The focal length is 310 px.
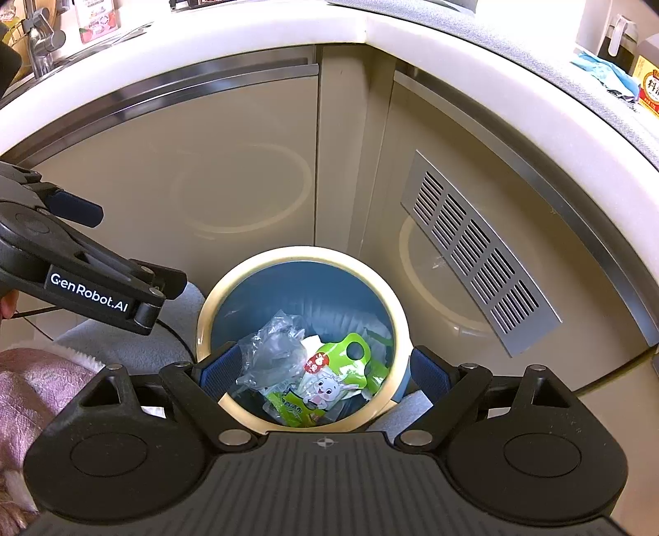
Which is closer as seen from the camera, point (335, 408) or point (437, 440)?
point (437, 440)

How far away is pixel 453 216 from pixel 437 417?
26.5cm

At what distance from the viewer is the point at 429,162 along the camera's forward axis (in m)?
0.294

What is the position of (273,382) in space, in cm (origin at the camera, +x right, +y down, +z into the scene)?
(-9.4, 19.0, 51.6)

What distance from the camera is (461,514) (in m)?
0.034

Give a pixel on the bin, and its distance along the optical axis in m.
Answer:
(213,297), 0.406 m

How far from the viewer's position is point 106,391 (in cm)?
6.8

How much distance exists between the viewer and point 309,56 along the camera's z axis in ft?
0.894

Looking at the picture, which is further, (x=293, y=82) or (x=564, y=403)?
(x=293, y=82)

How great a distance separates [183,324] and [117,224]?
153 millimetres

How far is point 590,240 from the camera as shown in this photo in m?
0.153

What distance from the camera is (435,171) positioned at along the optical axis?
11.48 inches

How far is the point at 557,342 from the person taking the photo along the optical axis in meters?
0.203

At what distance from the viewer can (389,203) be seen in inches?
15.76

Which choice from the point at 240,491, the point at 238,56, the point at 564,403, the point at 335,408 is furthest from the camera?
the point at 335,408

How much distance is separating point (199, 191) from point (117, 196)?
0.341ft

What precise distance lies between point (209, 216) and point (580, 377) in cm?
45.4

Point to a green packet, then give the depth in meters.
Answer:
[329,371], 0.525 meters

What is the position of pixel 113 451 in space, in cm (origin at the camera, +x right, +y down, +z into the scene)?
(-4.2, 3.5, 4.3)
